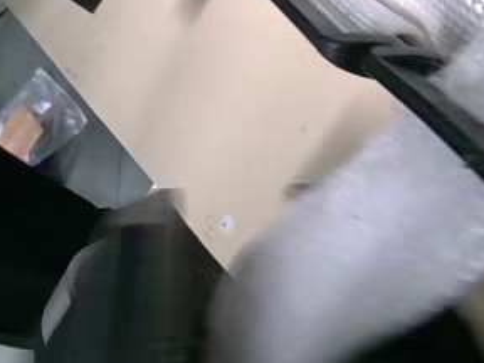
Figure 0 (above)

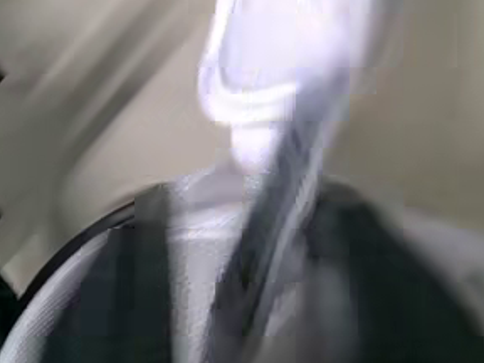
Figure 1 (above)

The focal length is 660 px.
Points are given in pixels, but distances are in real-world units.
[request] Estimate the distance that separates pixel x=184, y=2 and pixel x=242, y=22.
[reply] ~12.2 centimetres.
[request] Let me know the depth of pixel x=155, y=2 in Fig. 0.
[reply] ~20.4 centimetres.
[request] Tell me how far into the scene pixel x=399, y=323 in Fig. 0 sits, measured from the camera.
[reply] ~6.4 centimetres.
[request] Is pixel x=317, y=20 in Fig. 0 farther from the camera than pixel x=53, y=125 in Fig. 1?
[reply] No.
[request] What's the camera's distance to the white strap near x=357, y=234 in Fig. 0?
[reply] ~6.2 centimetres.
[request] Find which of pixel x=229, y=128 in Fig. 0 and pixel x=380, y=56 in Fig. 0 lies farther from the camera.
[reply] Pixel x=229, y=128 in Fig. 0.
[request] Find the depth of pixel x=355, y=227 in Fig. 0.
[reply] ~6.2 centimetres.
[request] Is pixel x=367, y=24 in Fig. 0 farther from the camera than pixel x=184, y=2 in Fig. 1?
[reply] No.
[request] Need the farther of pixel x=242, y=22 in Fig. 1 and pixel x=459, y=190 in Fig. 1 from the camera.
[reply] Pixel x=459, y=190 in Fig. 1.
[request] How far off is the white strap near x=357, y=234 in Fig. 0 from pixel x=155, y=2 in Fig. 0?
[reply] ~16.0 centimetres.
